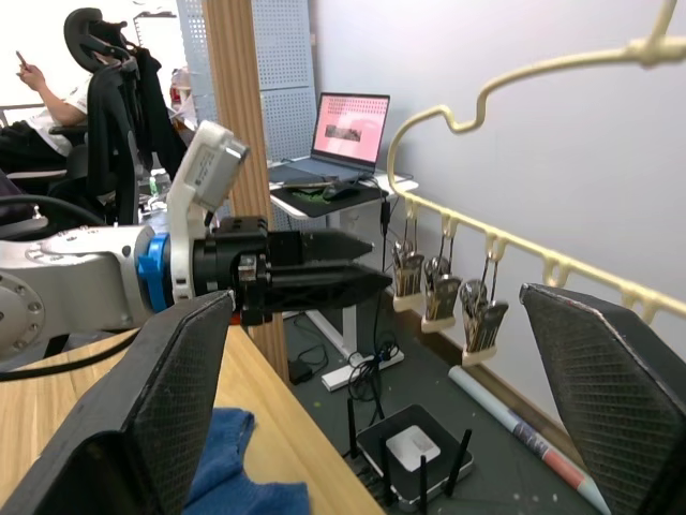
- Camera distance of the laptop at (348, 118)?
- 136.6 centimeters.
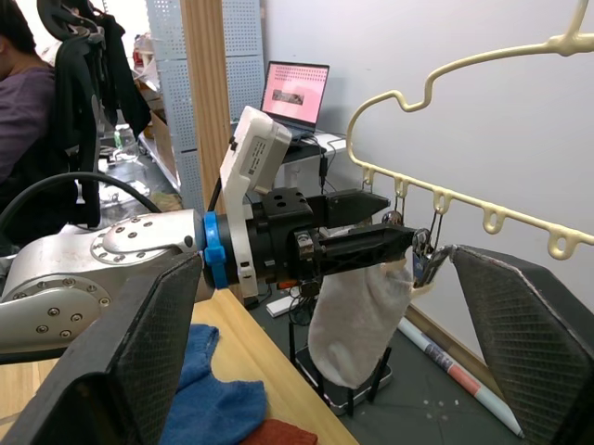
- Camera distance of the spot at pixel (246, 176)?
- 21.8 centimeters.
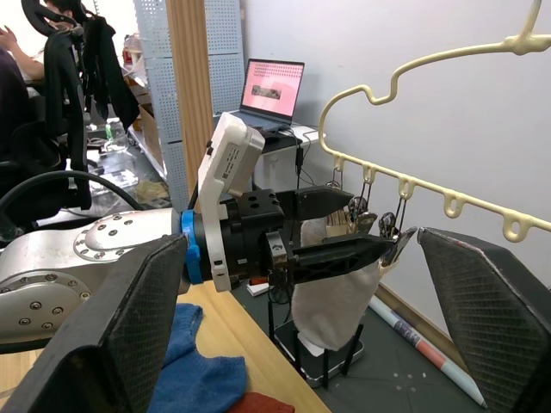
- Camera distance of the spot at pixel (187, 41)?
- 43.3 centimeters.
